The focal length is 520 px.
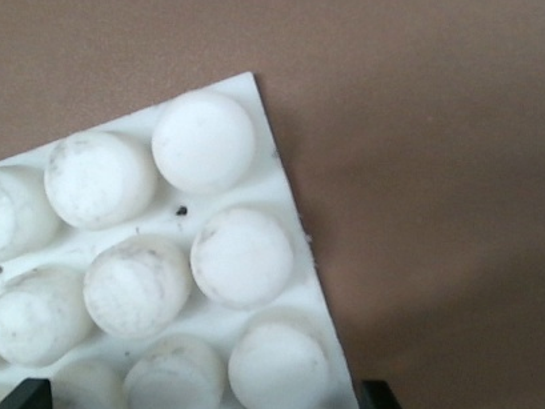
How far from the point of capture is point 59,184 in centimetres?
13.4

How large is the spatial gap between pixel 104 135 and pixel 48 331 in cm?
5.8

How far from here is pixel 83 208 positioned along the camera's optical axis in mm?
135

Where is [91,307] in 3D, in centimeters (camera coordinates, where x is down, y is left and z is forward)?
(2.8, 5.0, 14.0)

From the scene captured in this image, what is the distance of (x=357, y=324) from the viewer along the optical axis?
153 mm

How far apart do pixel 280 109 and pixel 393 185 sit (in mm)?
39

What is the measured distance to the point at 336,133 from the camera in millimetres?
147

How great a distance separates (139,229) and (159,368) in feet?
0.130

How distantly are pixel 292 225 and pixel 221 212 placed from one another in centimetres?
2.3

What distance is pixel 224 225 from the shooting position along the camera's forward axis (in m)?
0.134

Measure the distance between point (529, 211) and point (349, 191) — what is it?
1.92 inches

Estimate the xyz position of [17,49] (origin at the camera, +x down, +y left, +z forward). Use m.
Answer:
(-0.048, 0.078, 0.153)

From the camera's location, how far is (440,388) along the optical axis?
0.499 ft

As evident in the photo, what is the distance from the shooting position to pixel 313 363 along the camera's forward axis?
0.453 ft

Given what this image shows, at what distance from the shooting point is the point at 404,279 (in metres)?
0.149

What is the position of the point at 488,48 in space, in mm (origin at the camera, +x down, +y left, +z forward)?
(-42, -58, 141)

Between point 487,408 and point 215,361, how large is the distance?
7.9 cm

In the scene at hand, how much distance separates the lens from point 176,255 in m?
0.144
